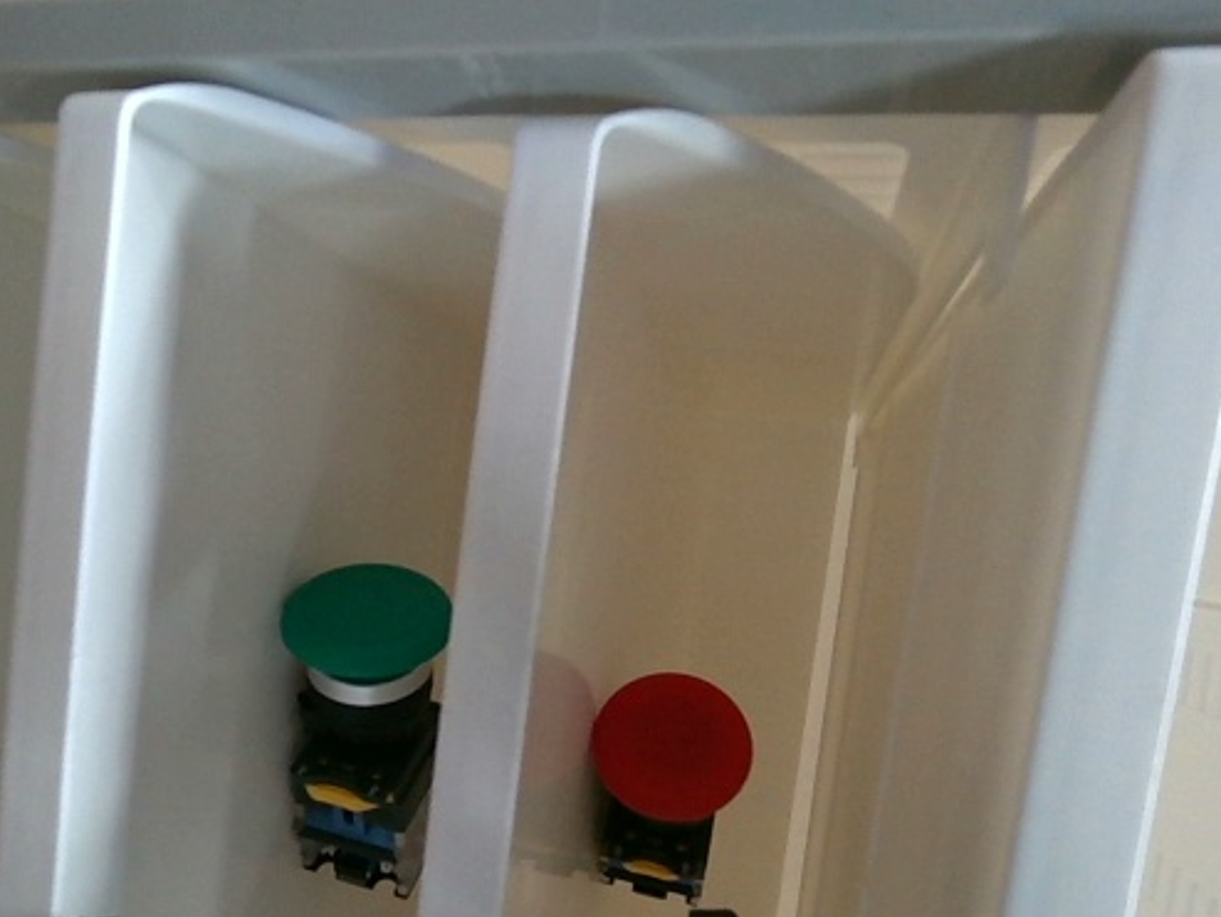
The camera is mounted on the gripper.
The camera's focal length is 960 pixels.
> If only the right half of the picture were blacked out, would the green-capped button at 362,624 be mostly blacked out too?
no
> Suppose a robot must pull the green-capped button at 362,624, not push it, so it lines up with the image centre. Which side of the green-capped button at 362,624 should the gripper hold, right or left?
right
